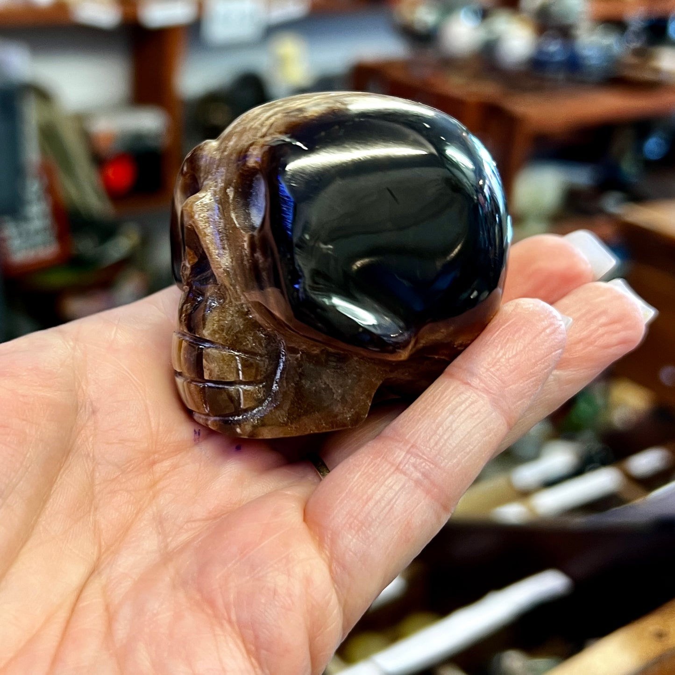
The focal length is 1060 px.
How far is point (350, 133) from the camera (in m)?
0.181
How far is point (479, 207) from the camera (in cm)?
18.3
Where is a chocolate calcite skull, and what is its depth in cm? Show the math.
Location: (330, 260)
Opposite edges: (190, 409), (460, 125)
Size in the image = √((460 − 190)² + (409 − 125)²) = 392 px
True size ≈ 6.8 cm
Distance = focal length × true size ÷ size in the image = 1060 × 6.8 ÷ 392 = 18.4 cm
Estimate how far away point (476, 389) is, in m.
0.184
